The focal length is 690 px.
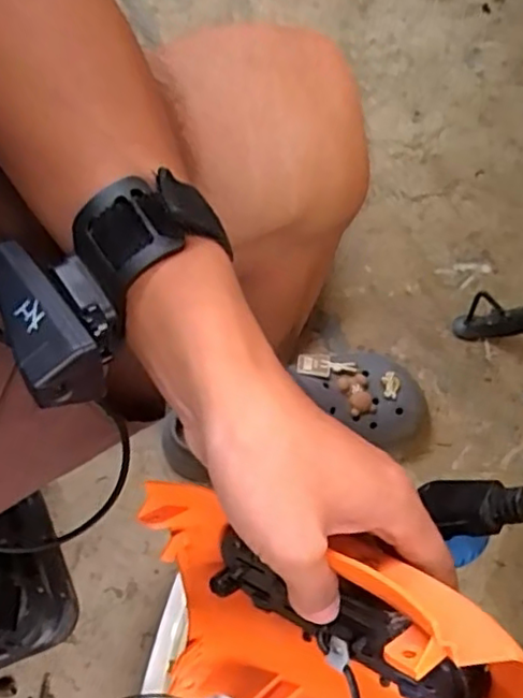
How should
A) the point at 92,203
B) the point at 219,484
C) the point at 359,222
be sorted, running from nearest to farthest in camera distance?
the point at 219,484
the point at 92,203
the point at 359,222

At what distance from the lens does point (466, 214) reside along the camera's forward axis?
32.00 inches

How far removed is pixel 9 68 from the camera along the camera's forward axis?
0.304 metres

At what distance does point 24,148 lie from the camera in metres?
0.311

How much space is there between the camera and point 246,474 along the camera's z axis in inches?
9.86

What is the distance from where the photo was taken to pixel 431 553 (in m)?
0.274

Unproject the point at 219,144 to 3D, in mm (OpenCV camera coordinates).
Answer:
(-18, -88, 336)

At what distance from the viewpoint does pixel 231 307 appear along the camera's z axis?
0.272m

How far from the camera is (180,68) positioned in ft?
1.114

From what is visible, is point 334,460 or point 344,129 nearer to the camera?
point 334,460

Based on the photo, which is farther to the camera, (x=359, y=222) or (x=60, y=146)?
(x=359, y=222)

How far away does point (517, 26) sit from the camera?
876 mm

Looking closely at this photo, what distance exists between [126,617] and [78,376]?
0.465m

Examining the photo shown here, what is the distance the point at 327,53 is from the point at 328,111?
0.087 ft

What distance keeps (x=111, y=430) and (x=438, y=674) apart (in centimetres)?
27.5

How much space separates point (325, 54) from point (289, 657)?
1.034 ft

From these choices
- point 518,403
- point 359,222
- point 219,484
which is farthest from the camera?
point 359,222

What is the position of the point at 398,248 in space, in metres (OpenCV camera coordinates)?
(0.155, -0.106, 0.809)

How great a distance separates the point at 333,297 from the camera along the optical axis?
2.595ft

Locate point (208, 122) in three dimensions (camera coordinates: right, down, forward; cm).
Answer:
(-2.3, -9.6, 33.5)

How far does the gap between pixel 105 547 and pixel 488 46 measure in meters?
0.711

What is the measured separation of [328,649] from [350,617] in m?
0.021

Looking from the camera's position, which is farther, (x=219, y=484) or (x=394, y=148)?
(x=394, y=148)
